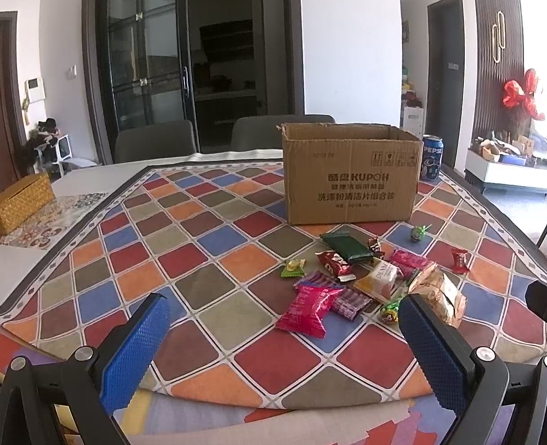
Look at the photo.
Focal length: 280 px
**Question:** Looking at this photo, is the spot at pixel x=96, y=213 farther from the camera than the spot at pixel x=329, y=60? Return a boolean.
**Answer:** False

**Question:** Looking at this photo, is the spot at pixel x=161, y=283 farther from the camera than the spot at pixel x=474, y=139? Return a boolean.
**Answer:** False

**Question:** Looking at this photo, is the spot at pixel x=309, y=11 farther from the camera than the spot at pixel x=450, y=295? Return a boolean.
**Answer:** True

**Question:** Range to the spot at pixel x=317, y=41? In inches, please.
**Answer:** 50.9 in.

